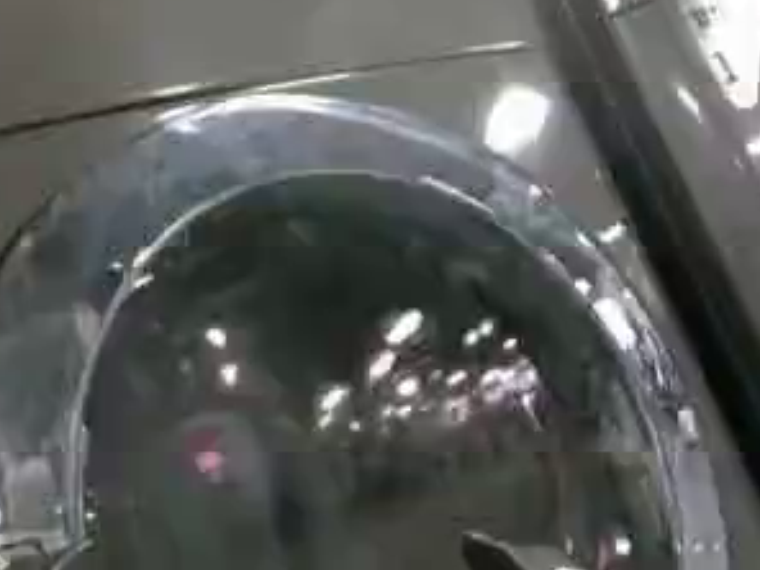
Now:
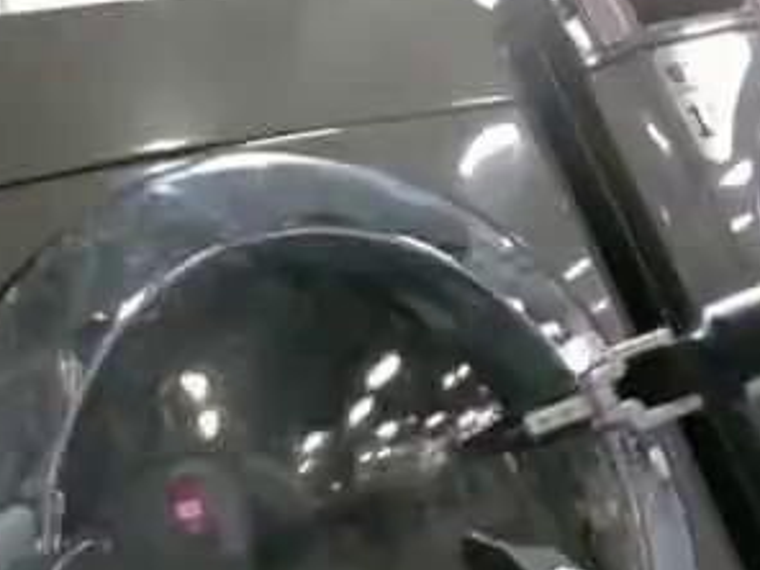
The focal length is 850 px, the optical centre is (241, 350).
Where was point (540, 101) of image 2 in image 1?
[561, 46]
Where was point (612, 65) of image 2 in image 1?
[636, 9]
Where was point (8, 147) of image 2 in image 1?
[27, 89]
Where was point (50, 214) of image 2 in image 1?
[69, 156]
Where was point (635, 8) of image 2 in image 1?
out of view
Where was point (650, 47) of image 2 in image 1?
out of view
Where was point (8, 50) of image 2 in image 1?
out of view
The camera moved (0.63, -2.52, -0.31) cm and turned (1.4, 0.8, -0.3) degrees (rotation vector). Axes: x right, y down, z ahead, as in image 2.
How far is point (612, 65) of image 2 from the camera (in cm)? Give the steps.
Match in image 1: (636, 9)
Lens distortion: small
Without the rotation = (636, 9) rotated by (-1.4, -0.8, 0.3) degrees = (620, 37)
Disparity in y = 37 - 65 = -28 px
Pixels from centre = 37 - 350 = -313 px
Depth = (focal length * move down - pixels from centre * move ahead) / disparity = (850 * (-2.52) - (-313) * (-0.31)) / (-28) = (-2142 - 97.03) / (-28) = -2239.03 / (-28) = 80.0 cm
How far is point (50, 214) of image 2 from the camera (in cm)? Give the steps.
Match in image 1: (69, 156)
Lens distortion: small
Without the rotation = (69, 156) rotated by (-1.4, -0.8, 0.3) degrees = (59, 176)
Disparity in y = 176 - 214 = -38 px
Pixels from centre = 176 - 350 = -174 px
Depth = (focal length * move down - pixels from centre * move ahead) / disparity = (850 * (-2.52) - (-174) * (-0.31)) / (-38) = (-2142 - 53.94) / (-38) = -2195.94 / (-38) = 57.8 cm
